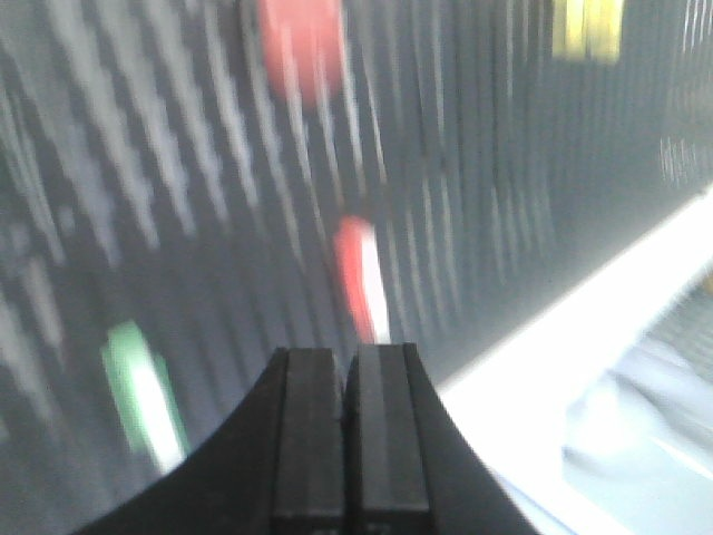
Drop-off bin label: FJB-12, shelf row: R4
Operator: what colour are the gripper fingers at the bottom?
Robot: They're black.
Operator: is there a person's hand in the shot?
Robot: No, there's no hand in view.
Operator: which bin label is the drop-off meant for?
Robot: The drop-off bin label is FJB-12.
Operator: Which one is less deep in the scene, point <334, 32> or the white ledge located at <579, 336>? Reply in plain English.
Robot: Should be point <334, 32>.
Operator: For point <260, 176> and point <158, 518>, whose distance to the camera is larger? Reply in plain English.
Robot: Point <260, 176> is deeper.
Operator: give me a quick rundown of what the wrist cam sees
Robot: A blurry, tilted view of a dark grey surface with pale streaks across it and a few small red, green and yellow items on it. Black gripper fingers stick up from the bottom edge. A broad white edge runs diagonally along the lower right, with a pale, blurry area beyond it.
